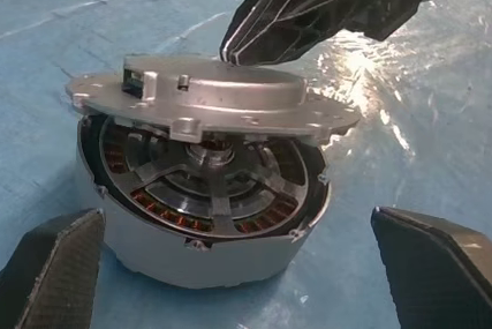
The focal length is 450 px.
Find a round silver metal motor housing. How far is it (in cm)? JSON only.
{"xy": [209, 206], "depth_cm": 14.9}
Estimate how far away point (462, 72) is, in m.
0.358
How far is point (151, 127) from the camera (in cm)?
12.7
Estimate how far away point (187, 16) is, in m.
0.313
